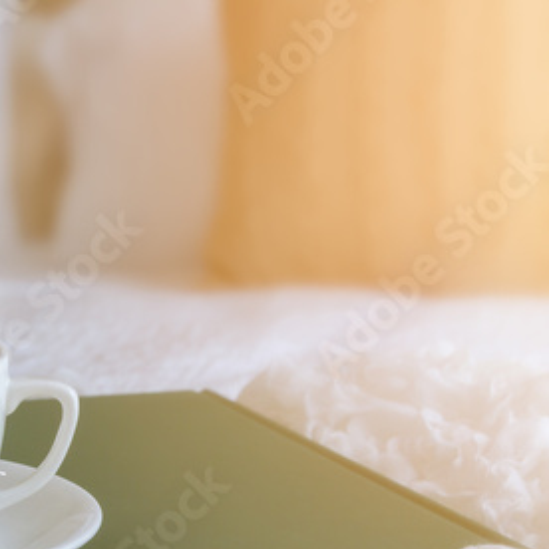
- I'd like the distance from the camera to the cup handle. In mm, please.
- 627 mm
- Please report the distance between the lens and point [504, 500]. In mm, please.
- 757 mm
- Say the depth of point [44, 504]. In mm, please.
- 640 mm
- Compute the norm of the vector from the cup handle at [56, 446] to point [44, 504]. In mm, please.
- 24 mm
- Is point [448, 454] or point [351, 500] the nearer one?
- Point [351, 500]
- What's the spatial distance between point [448, 454] and point [351, 500]? In mm, please.
- 133 mm
